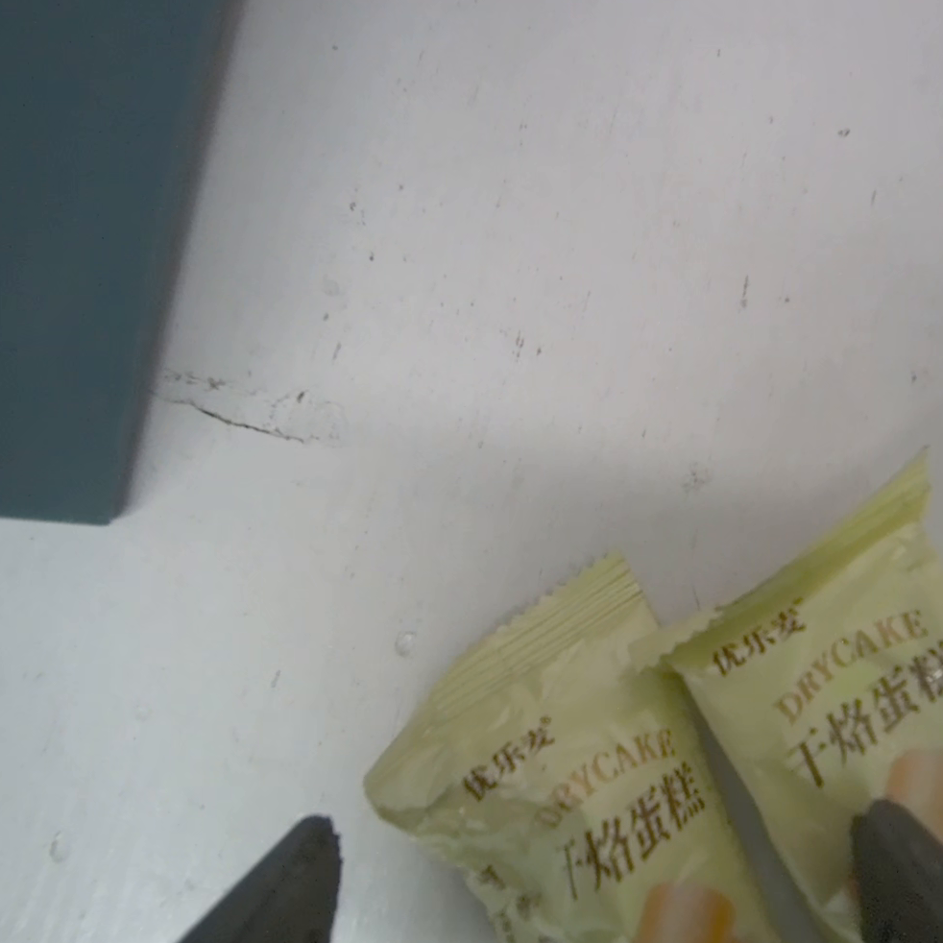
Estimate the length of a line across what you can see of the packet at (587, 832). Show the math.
Physical size ≈ 4.0 cm
Opposite edges: (466, 882), (713, 782)
Size in pixels = sqrt((713 - 466)^2 + (882 - 782)^2) = 266 px
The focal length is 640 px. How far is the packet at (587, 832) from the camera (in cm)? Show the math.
Depth = focal length * physical size / size in pixels = 640 * 4.0 / 266 = 9.6 cm
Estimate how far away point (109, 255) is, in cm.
11.2
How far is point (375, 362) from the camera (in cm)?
13.2
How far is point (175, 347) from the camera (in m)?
0.133
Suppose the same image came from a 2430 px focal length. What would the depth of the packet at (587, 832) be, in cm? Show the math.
Depth = focal length * physical size / size in pixels = 2430 * 4.0 / 266 = 36.5 cm
